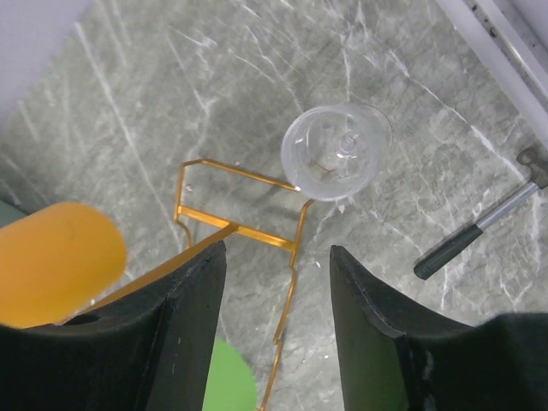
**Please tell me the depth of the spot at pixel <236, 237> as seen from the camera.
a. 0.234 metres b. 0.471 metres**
b

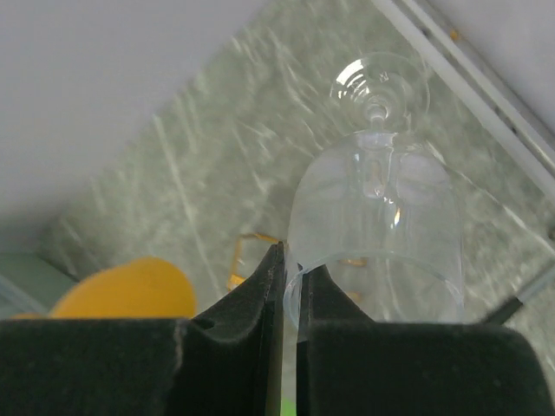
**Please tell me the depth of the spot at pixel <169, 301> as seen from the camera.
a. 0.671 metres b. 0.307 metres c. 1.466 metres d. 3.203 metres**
b

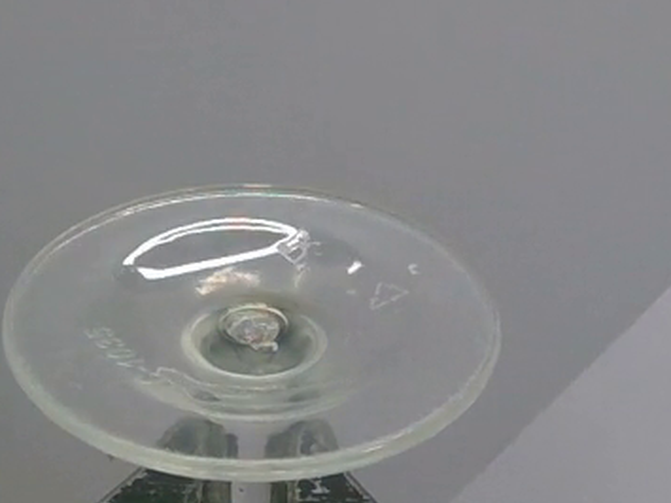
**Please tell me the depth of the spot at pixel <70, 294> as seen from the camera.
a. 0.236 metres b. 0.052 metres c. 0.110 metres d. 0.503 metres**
c

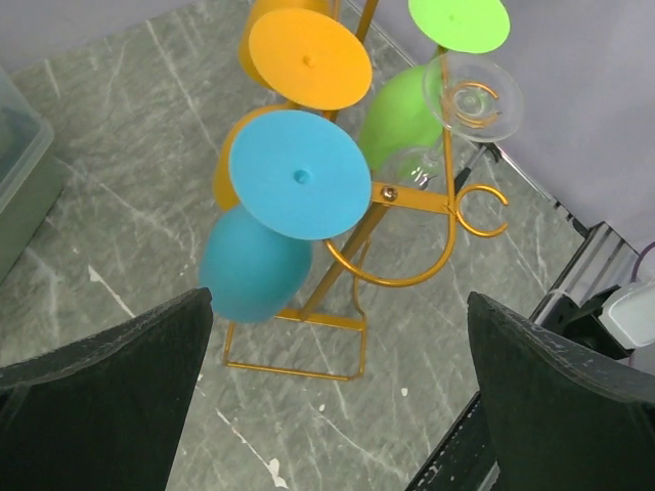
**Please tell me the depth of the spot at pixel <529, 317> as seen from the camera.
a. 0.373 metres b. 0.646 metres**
b

